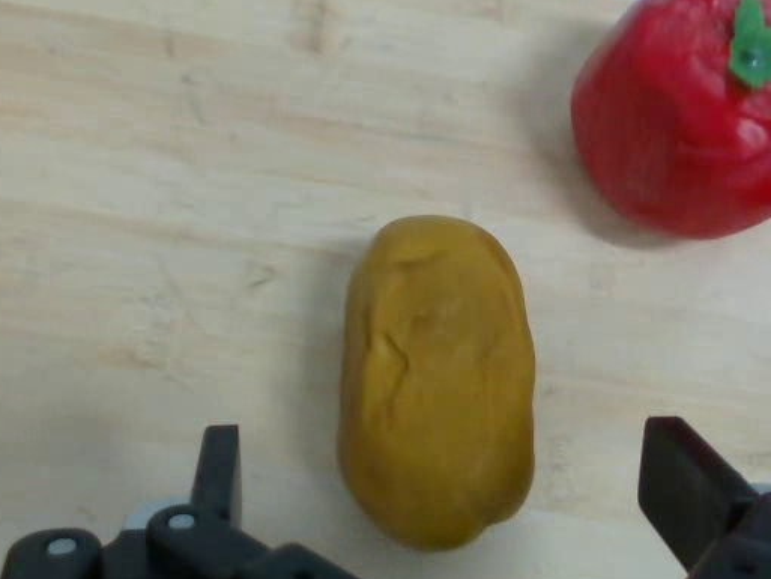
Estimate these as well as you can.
grip width for the potato at pixel (436, 376): 5 cm
the potato at pixel (436, 376) length: 9 cm
the potato at pixel (436, 376) observed depth: 24 cm
